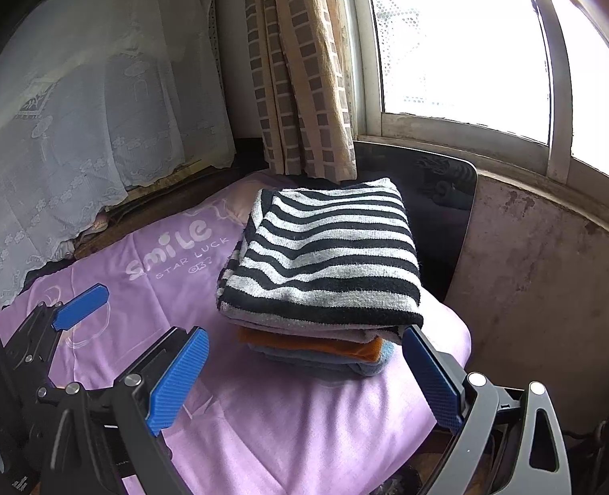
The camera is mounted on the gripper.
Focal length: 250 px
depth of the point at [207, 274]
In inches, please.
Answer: Around 18.3 inches.
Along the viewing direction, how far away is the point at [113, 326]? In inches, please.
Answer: I'd estimate 13.8 inches.
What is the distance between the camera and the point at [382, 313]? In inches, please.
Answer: The camera is 7.4 inches from the point at [382, 313].
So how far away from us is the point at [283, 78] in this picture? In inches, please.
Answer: The camera is 19.6 inches from the point at [283, 78].
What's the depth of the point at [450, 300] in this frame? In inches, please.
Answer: Close to 22.3 inches.
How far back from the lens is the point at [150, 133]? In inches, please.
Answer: The depth is 25.5 inches.
